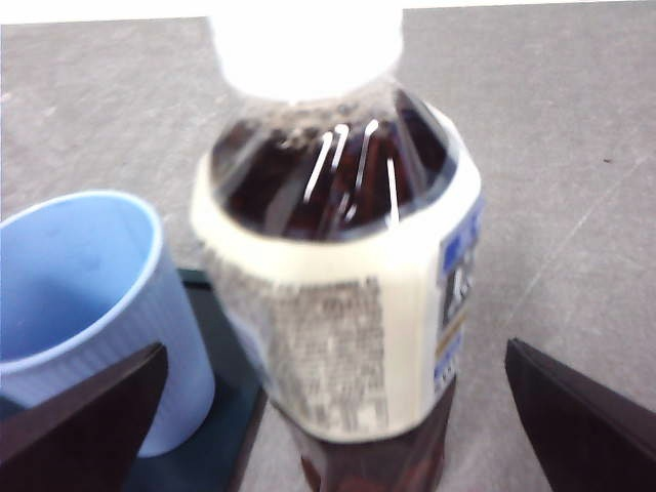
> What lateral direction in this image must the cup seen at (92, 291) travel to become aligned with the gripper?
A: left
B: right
B: right
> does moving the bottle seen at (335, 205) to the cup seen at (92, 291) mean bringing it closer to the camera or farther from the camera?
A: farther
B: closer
A: farther
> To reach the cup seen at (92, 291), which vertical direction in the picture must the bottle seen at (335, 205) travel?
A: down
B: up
A: down
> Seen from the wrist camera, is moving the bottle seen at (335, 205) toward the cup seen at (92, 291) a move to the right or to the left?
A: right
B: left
B: left
